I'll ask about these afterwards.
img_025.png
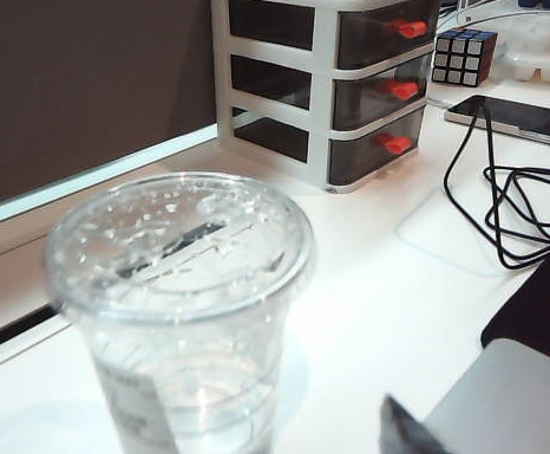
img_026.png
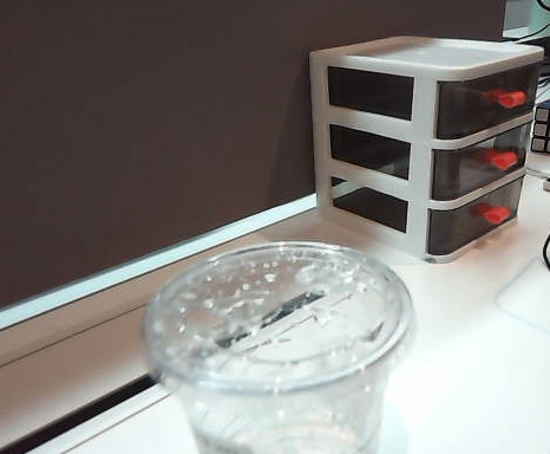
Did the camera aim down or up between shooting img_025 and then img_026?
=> up
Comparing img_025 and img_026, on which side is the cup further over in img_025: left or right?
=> left
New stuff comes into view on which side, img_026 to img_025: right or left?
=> right
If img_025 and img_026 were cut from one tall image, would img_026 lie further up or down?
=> up
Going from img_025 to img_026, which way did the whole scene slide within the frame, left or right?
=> right
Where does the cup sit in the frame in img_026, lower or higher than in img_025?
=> lower
